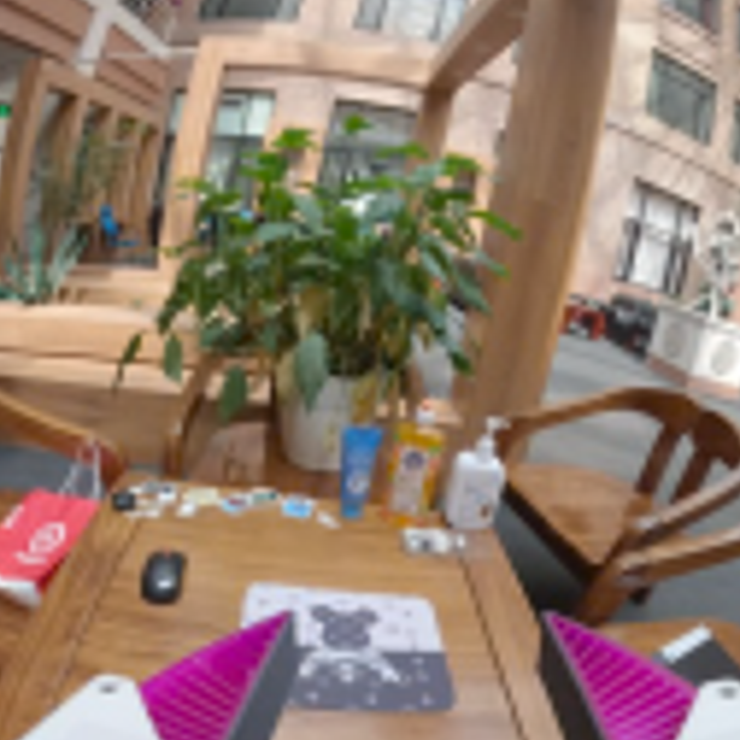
Which object has the greater depth, the red packet at x=32, y=537 or the small black mouse at x=167, y=578?
It's the red packet.
Estimate the true distance between pixel x=361, y=49 and the blue can at x=361, y=466. Report lengths in feet. Roughly is fine.
Close to 15 feet.
Please report the distance between the lens and pixel x=654, y=132. Report lengths in feet. Roughly is fine.
Its depth is about 21 feet.
Could you work out the distance between the grey mouse mat at x=367, y=660 and the small black mouse at x=167, y=578, in feet? Roughly is fine.
I get 1 foot.
Calculate the distance from pixel x=325, y=396 to pixel x=731, y=378. Report lengths in feet. Roughly is fine.
Looks like 19 feet.
Distance of pixel x=296, y=478 relative to the red packet at x=32, y=537, in feet? Roughly is fine.
Looks like 2 feet.
Please estimate how far pixel x=613, y=143 lies from pixel x=96, y=155. Report lengths in feet. Roughly is fine.
~23 feet
Is the distance from the camera to the grey mouse mat at x=367, y=660 smaller than the distance from the camera to the blue can at x=361, y=466? Yes or no?
yes
